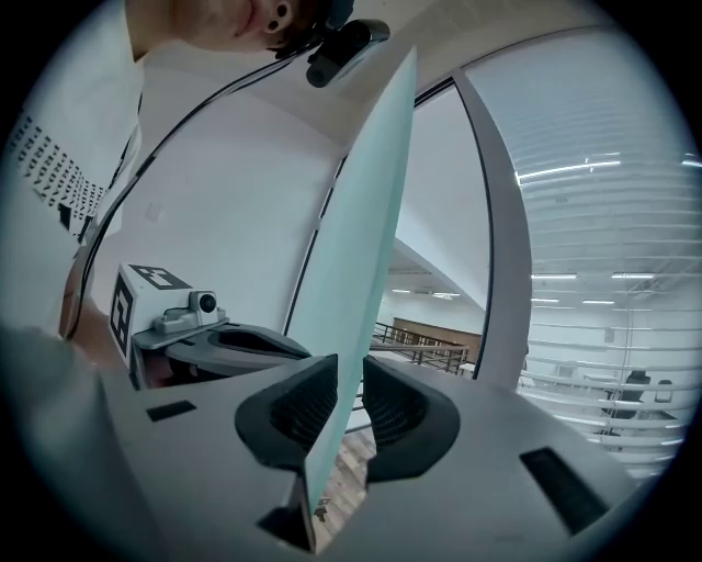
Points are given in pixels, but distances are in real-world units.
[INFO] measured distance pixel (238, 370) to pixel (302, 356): 43 millimetres
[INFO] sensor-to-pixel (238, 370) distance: 81 millimetres
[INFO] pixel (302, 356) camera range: 109 millimetres
